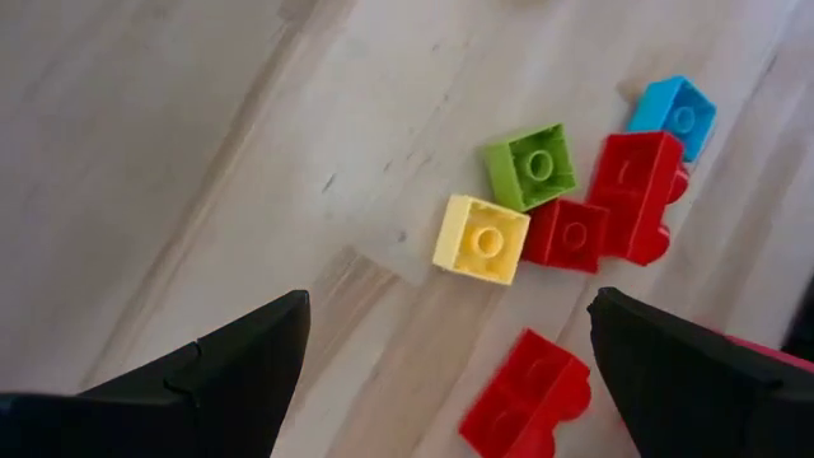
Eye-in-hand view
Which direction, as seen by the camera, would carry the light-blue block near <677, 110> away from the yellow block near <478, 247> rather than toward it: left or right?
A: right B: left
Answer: A
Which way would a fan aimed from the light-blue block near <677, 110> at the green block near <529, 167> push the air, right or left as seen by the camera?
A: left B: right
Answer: A
